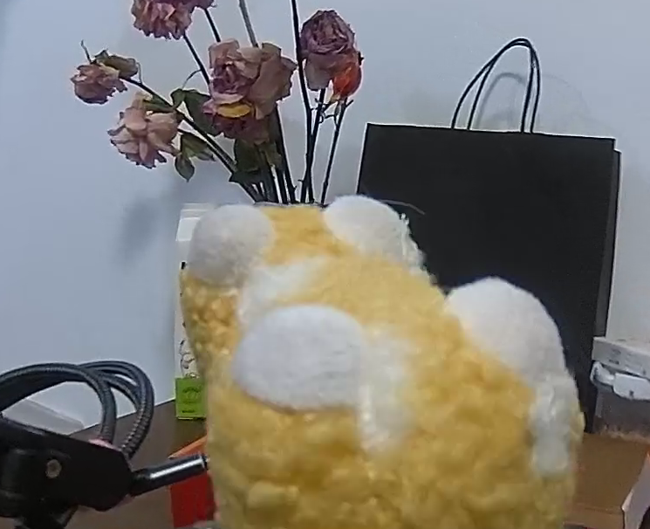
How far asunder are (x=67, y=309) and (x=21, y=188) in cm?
26.4

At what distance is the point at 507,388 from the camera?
0.258ft

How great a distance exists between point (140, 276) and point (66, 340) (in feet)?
0.768

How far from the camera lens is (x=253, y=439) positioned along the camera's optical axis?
2.98 inches

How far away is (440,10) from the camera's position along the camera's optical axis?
2.296ft

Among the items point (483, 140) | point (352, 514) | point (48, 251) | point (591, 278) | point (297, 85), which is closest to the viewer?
point (352, 514)

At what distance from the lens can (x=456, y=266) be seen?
58.7cm

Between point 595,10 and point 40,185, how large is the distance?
0.936 meters

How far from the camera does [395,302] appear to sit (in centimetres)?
8.3

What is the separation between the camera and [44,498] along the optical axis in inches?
5.10

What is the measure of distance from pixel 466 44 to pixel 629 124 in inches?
7.90

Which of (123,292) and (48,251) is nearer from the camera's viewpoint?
(123,292)

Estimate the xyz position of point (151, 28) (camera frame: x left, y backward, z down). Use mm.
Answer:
(194, -671, -264)

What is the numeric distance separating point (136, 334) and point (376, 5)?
0.591 m

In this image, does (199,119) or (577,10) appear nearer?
(577,10)

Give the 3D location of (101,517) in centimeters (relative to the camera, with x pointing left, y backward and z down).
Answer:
(17.7, -45.6, 18.9)

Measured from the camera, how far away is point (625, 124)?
0.601 m

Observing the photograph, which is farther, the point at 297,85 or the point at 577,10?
the point at 297,85

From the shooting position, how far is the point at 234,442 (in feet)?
0.255

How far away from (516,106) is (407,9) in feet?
0.595

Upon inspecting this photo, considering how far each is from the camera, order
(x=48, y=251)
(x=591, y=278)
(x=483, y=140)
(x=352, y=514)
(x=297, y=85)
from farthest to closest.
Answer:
(x=48, y=251) > (x=297, y=85) > (x=483, y=140) > (x=591, y=278) > (x=352, y=514)

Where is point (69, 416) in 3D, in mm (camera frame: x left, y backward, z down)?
(465, -1082, 260)

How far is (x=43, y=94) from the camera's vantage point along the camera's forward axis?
3.578ft
